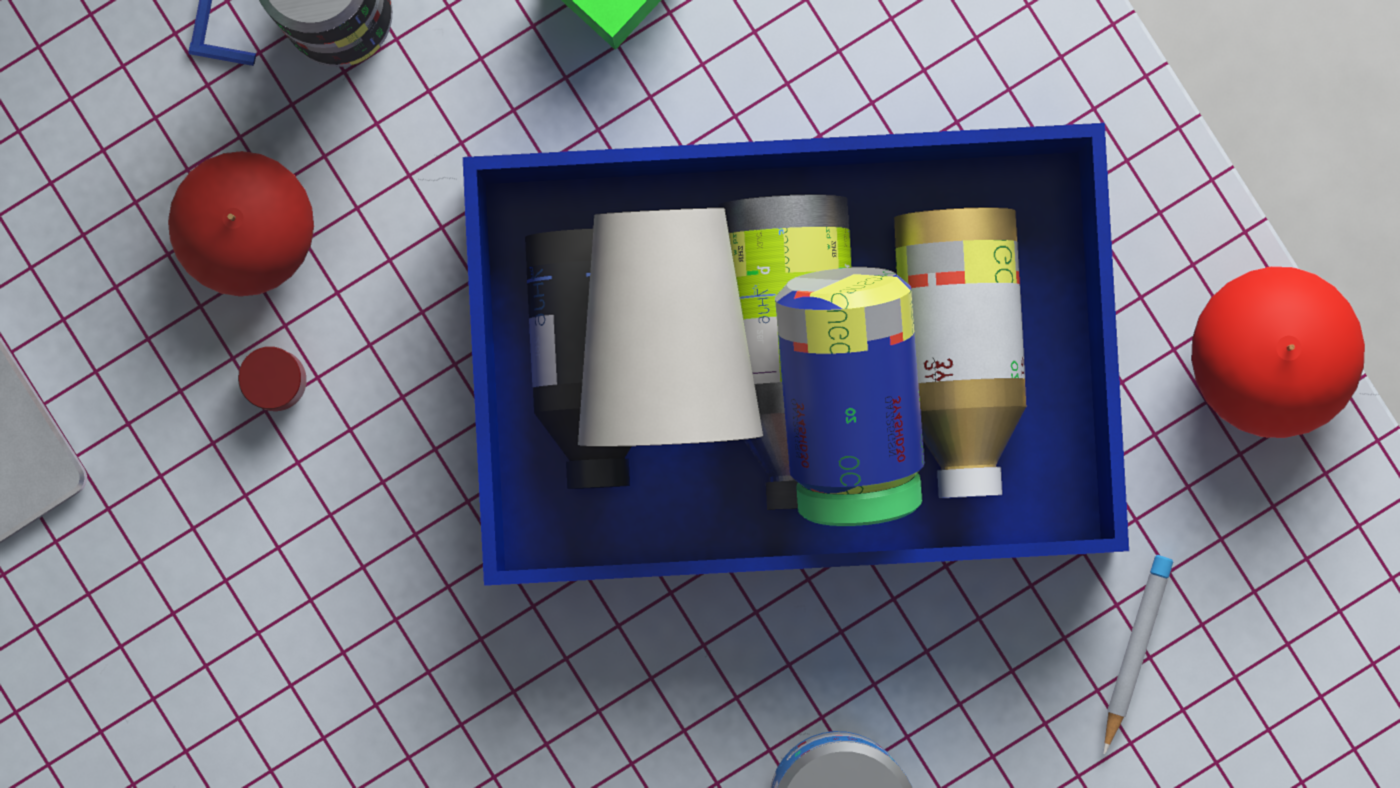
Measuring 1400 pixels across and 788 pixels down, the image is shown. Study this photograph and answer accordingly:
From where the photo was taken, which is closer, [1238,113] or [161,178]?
[161,178]

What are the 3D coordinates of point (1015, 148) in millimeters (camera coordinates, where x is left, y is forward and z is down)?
(-150, 1900, -117)

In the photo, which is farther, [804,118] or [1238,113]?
[1238,113]

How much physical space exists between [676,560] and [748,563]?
3.14 inches

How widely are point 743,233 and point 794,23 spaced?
0.12m

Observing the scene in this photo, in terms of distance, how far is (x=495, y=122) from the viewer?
1941 millimetres

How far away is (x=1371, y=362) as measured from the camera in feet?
8.69

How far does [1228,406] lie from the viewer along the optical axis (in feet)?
6.16

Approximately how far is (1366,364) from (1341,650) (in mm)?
748

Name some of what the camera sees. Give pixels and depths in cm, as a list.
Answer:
- cylinder [272,378]: 191.0 cm
- cup [665,333]: 180.5 cm

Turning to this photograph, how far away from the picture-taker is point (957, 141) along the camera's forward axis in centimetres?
186.4

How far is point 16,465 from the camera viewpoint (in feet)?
6.31

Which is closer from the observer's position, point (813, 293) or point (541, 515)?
point (813, 293)

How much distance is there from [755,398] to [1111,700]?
9.48 inches

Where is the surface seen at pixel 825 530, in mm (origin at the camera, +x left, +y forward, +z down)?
(-61, 1928, 66)

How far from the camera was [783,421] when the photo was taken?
1.87 metres

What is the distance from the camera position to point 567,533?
1.93 m

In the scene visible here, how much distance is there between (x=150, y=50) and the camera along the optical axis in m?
1.94
